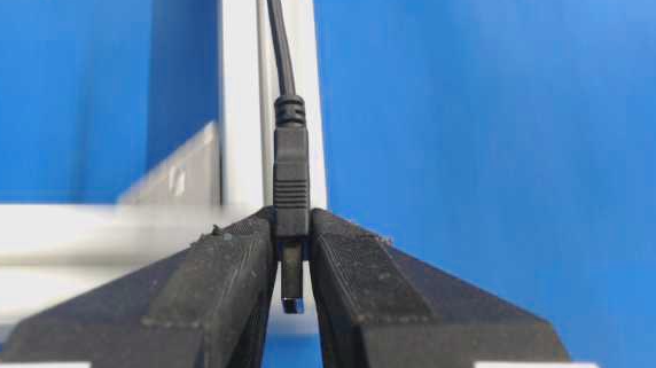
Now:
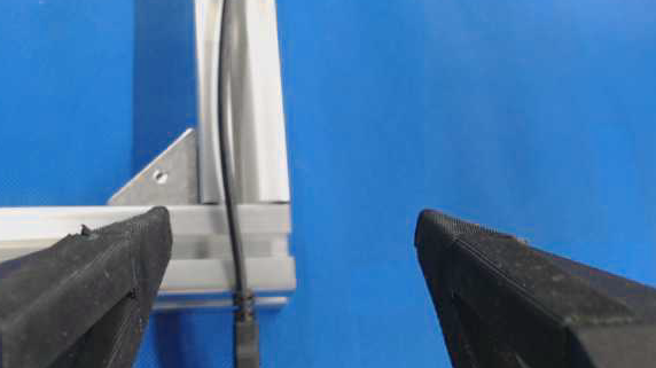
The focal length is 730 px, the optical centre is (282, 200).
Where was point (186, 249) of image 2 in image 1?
hidden
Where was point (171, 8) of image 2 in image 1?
[190, 2]
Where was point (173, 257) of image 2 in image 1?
hidden
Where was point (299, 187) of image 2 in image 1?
[334, 194]
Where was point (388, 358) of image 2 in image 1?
out of view
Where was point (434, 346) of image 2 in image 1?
out of view
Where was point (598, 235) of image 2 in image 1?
out of view
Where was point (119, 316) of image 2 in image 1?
on the gripper
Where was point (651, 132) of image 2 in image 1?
out of view
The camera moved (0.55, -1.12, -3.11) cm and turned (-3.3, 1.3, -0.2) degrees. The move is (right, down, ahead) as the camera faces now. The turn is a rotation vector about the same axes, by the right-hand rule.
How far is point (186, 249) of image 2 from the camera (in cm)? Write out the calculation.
Same point in image 1: hidden, so can't triangulate
Depth by eye ≈ 23.7 cm
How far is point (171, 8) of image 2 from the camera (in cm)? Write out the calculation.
Same point in image 1: (190, 2)
Lens distortion: small
With the camera's turn undone = (190, 2) rotated by (3.3, -1.3, 0.2) degrees = (172, -45)
Disparity in y = -45 − 8 = -53 px
Pixels from centre = -45 − 200 = -245 px
Depth = (focal length × move down − pixels from centre × move ahead) / disparity = (730 × (-1.12) − (-245) × (-3.11)) / (-53) = (-817.6 − 761.95) / (-53) = -1579.55 / (-53) = 29.8 cm
